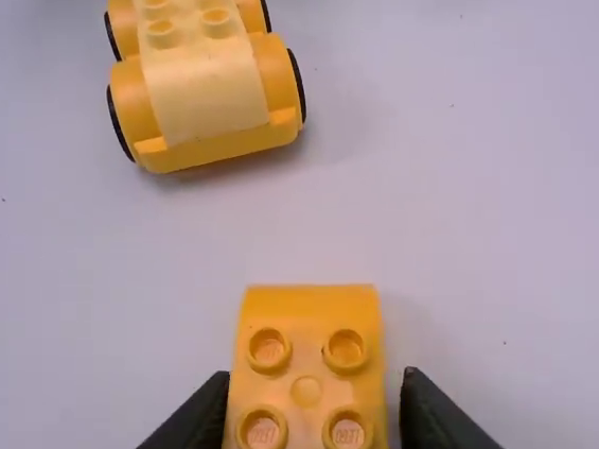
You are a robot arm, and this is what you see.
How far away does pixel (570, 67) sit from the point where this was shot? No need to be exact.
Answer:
About 0.17 meters.
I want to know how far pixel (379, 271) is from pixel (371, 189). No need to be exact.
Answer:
About 0.03 meters.
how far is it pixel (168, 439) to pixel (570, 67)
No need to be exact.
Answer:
About 0.20 meters.
